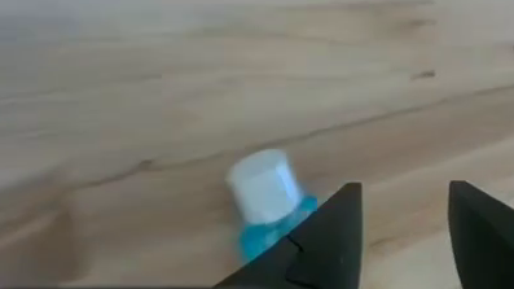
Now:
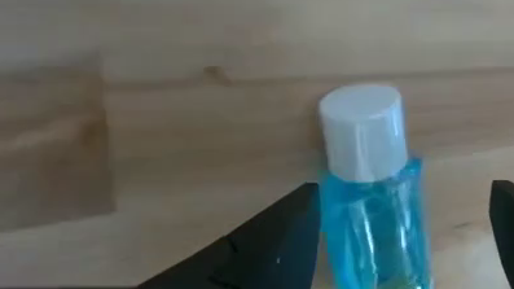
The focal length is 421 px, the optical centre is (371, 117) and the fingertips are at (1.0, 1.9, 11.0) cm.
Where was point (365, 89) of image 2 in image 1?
[262, 154]
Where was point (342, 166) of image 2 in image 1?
[250, 214]
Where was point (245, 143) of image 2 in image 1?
[178, 209]
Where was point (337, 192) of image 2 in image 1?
[250, 233]
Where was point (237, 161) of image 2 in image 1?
[174, 224]
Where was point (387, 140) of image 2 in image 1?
[279, 189]
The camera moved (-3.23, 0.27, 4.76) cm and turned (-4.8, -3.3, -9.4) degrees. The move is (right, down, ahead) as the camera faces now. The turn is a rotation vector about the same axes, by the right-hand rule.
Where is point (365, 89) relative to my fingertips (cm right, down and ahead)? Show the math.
Match in image 1: (262, 154)
Lens distortion: small
With the camera's turn undone = (262, 154) rotated by (4.8, 3.3, 9.4) degrees = (286, 102)
Disparity in x = 286 - 365 = -79 px
Pixels from centre = 286 - 371 = -85 px
Depth = (focal length · move right - pixels from centre · move ahead) / disparity = (421 · (-3.23) - (-85) · 4.76) / (-79) = (-1359.83 - (-404.6)) / (-79) = -955.23 / (-79) = 12.1 cm
Right of the camera = (x - centre x) · depth / focal length = (365 - 371) · 12.1 / 421 = -0.2 cm
Down from the camera = (y - centre y) · depth / focal length = (89 - 117) · 12.1 / 421 = -0.8 cm
Offset = (right, down, depth) - fingertips = (-0.2, -0.8, 12.1) - (1.0, 1.9, 11.0) = (-1.2, -2.7, 1.1) cm
Is that point where the fingertips would close? no
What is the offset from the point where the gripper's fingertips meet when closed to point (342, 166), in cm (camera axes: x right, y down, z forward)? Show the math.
Match in image 1: (250, 214)
Lens distortion: small
With the camera's turn undone = (250, 214) rotated by (4.8, 3.3, 9.4) degrees = (266, 158)
Disparity in x = 266 - 342 = -76 px
Pixels from centre = 266 - 371 = -105 px
Depth = (focal length · move right - pixels from centre · move ahead) / disparity = (421 · (-3.23) - (-105) · 4.76) / (-76) = (-1359.83 - (-499.8)) / (-76) = -860.03 / (-76) = 11.3 cm
Right of the camera = (x - centre x) · depth / focal length = (342 - 371) · 11.3 / 421 = -0.8 cm
Down from the camera = (y - centre y) · depth / focal length = (166 - 117) · 11.3 / 421 = 1.3 cm
Offset = (right, down, depth) - fingertips = (-0.8, 1.3, 11.3) - (1.0, 1.9, 11.0) = (-1.8, -0.6, 0.3) cm
Is that point where the fingertips would close? maybe
